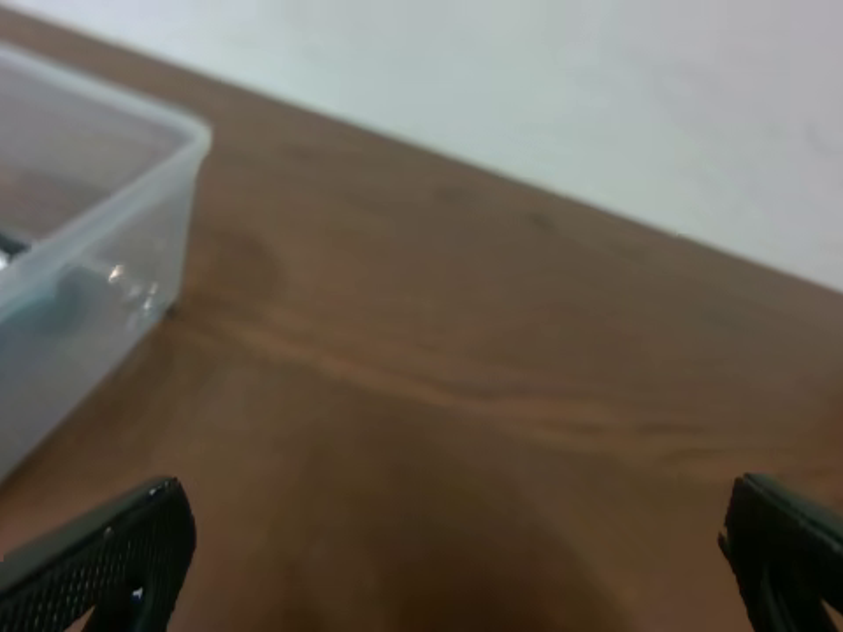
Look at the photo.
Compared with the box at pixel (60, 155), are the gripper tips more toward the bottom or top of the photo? The gripper tips are closer to the bottom edge than the box at pixel (60, 155).
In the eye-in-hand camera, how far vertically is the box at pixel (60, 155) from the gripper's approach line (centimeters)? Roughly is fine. 3 cm up in the wrist view.
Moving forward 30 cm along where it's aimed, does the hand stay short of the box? no
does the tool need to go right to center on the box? no
